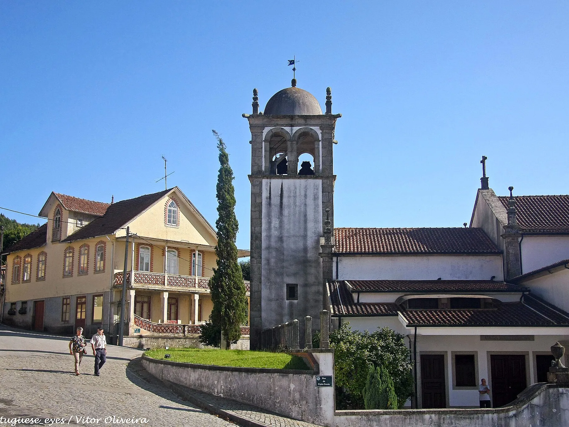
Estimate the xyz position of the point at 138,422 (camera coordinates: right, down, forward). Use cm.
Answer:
(-324, 464, 1428)

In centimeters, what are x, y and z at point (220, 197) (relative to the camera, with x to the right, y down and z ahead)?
(-323, -81, 3242)

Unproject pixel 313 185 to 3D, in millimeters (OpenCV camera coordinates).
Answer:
(1366, -1300, 30025)

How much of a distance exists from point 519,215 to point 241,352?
13534 mm

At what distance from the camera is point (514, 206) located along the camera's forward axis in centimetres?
2672

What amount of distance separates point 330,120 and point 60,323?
822 inches

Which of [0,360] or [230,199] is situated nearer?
[0,360]

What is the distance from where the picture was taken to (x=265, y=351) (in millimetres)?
24912

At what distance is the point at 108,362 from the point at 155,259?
15405 mm

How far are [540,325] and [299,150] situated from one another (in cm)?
1546

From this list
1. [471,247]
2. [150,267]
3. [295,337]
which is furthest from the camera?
[150,267]

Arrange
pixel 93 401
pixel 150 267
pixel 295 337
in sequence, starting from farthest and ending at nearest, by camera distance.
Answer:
1. pixel 150 267
2. pixel 295 337
3. pixel 93 401

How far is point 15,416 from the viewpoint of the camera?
1381 centimetres

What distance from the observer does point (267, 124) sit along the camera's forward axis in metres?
30.7

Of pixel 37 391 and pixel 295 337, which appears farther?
pixel 295 337

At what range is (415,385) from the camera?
857 inches

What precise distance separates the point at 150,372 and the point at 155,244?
58.1 ft

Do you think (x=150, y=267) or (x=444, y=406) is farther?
(x=150, y=267)

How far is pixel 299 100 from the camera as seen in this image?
31289 mm

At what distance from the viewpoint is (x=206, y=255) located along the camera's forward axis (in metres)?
41.4

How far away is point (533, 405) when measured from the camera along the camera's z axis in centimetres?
1739

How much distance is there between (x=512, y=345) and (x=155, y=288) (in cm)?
2055

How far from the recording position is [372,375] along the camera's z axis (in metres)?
18.8
